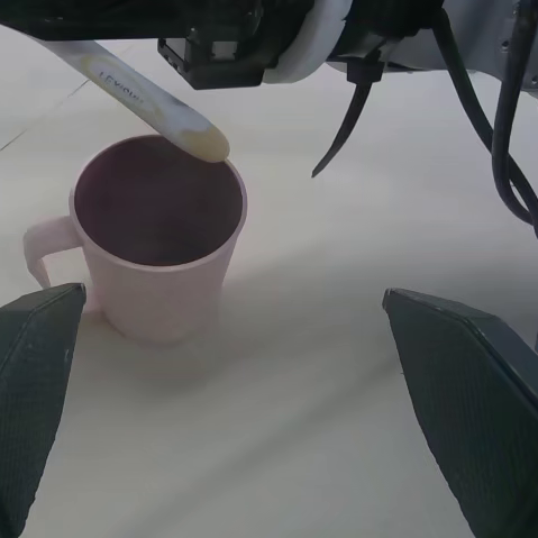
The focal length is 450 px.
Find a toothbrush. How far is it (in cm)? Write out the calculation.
Pixel: (145, 99)
Edges: (126, 106), (145, 78)
Apparent span = √((145 - 126)² + (106 - 78)²) = 34 px
Physical span ≈ 1.1 cm
Depth = focal length × physical span / apparent span = 450 × 1.1 / 34 = 14.6 cm
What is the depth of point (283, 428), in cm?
24.2
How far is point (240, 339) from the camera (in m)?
0.265
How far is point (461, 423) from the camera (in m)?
0.073
